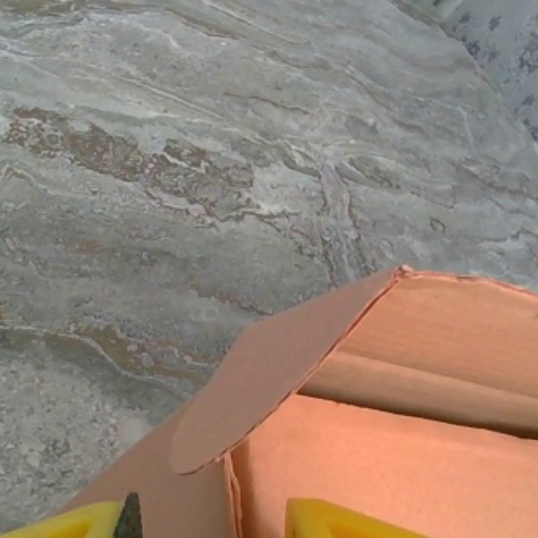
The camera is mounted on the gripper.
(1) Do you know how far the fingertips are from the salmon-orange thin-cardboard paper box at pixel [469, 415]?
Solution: 0.077 metres
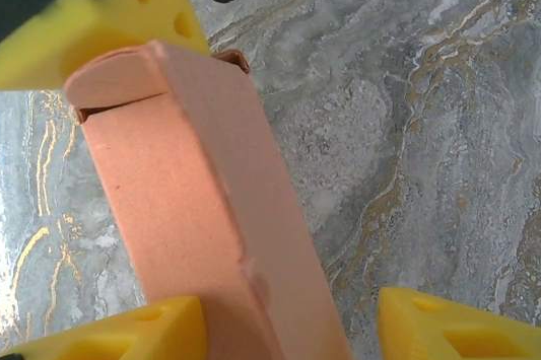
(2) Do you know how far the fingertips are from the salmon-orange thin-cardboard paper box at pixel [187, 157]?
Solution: 0.042 metres
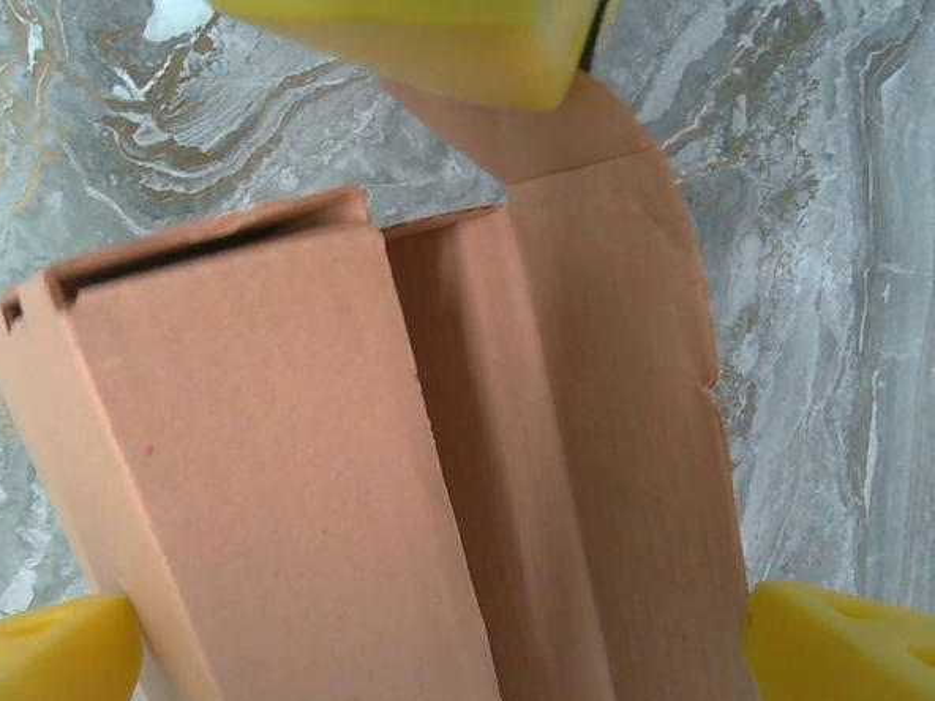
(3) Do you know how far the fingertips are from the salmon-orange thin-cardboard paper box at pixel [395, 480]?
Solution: 0.024 metres
